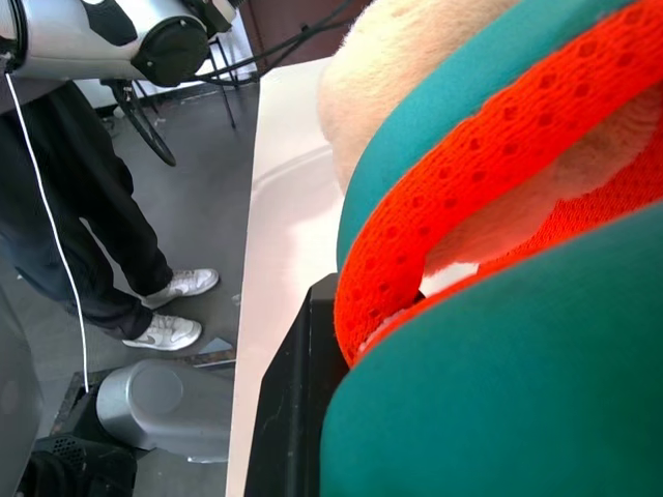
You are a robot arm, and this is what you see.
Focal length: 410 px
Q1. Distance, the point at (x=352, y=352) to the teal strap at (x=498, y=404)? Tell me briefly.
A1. 2.3 centimetres

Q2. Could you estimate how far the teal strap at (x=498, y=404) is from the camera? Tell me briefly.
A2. Depth: 4.5 centimetres.

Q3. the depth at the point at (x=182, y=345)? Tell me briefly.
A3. Around 104.0 centimetres.

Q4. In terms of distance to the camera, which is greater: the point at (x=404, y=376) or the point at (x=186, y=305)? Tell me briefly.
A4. The point at (x=186, y=305) is further.

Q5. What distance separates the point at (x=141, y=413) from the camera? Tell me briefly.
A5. Estimated at 35.2 centimetres.

